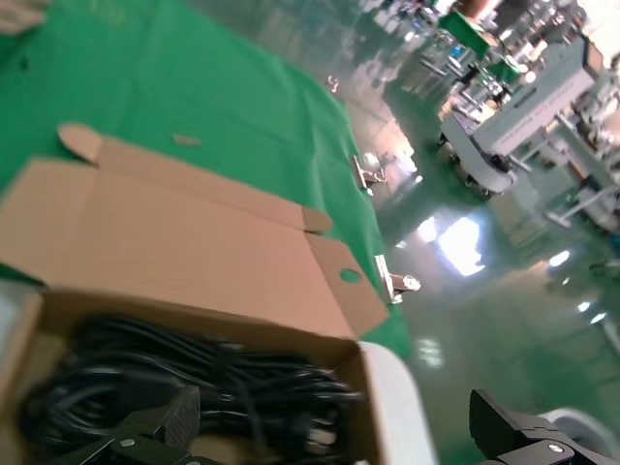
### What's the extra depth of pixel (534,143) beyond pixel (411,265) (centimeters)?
My estimate is 240.7 cm.

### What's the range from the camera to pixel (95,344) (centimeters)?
Roughly 25.3 cm from the viewpoint.

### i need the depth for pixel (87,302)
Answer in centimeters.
Pixel (87,302) sits about 25.1 cm away.

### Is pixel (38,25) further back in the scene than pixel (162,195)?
Yes.

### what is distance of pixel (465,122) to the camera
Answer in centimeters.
The camera is 346.3 cm from pixel (465,122).

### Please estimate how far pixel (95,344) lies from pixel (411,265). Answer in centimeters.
Around 212.6 cm.

